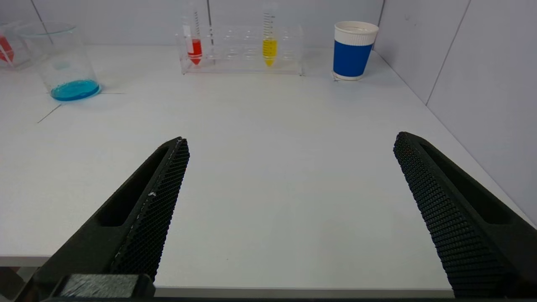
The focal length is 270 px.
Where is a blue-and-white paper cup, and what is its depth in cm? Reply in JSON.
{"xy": [355, 36], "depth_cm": 46.2}
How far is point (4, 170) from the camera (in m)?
0.315
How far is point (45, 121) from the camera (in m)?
0.398
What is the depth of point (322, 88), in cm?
49.7
